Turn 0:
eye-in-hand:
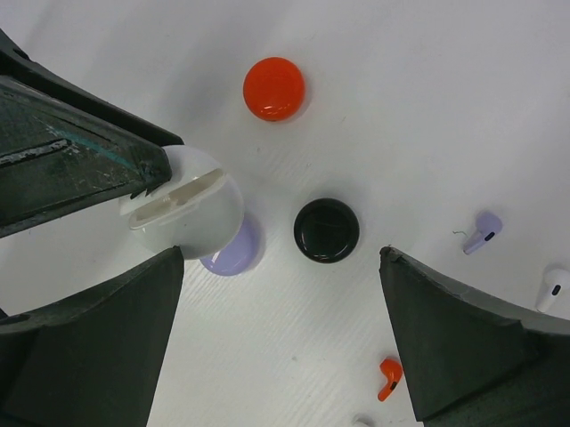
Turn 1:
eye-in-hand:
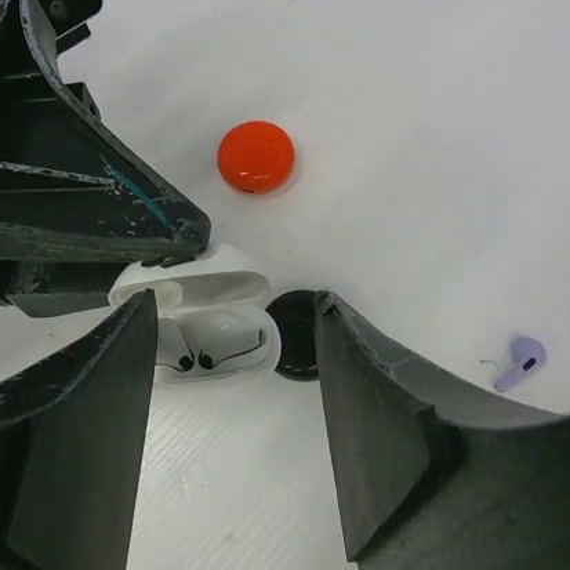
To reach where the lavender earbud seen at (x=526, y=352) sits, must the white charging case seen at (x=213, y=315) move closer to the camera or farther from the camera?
Farther
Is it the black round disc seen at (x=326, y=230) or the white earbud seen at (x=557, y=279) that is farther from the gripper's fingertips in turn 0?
The white earbud
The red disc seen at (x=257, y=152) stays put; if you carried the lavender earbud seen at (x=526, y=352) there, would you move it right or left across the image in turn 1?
Left
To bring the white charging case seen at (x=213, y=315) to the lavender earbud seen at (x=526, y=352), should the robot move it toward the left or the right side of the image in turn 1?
Right
